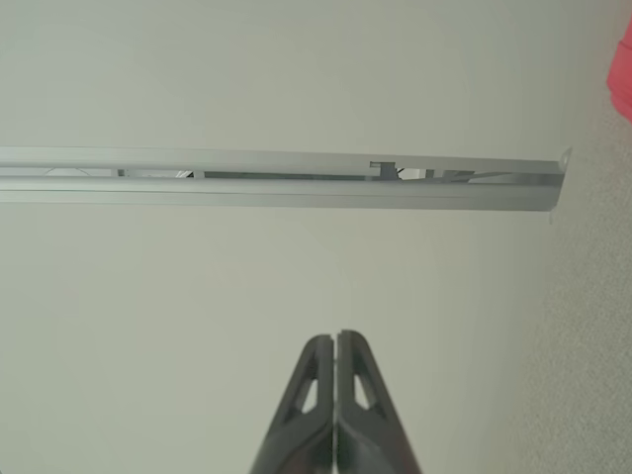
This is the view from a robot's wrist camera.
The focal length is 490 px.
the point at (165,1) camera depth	637 millimeters
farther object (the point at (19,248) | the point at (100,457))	the point at (100,457)
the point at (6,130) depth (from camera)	730 millimeters
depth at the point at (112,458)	978 millimeters
